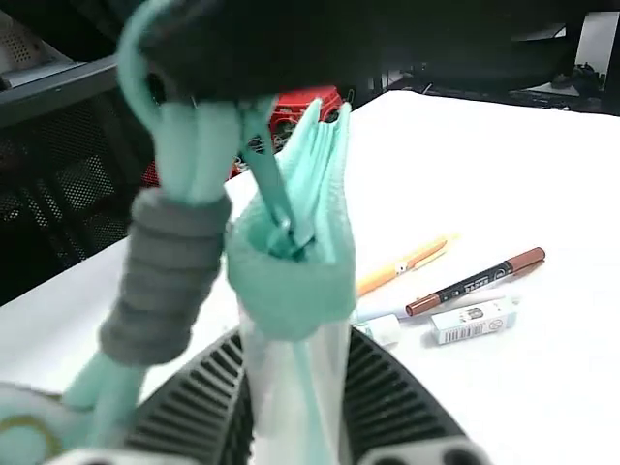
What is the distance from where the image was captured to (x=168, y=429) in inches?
3.45

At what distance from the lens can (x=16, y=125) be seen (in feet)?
1.445

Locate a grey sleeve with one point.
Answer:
(160, 280)

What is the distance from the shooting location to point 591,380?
0.864ft

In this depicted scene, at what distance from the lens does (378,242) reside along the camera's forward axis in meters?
0.399

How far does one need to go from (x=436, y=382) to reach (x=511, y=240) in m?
0.156

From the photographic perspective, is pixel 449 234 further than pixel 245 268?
Yes

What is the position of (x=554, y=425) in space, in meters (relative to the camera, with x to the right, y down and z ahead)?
(0.137, 0.106, 0.246)

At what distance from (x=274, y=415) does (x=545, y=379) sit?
233mm

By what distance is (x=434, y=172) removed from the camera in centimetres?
47.7

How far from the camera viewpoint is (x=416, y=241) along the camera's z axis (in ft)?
1.283

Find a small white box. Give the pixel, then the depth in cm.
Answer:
(470, 321), 30.2 cm

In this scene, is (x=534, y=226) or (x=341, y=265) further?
(x=534, y=226)

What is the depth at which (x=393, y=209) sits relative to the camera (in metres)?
0.436

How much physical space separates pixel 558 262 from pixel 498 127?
0.247 metres

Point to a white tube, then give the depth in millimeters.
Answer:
(378,331), 311 millimeters

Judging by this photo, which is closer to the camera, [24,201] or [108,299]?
[108,299]

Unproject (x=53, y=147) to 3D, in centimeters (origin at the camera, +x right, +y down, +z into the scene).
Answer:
(-28.5, -9.9, 48.7)

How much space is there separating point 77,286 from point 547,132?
0.533 metres

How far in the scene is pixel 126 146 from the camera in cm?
56.1
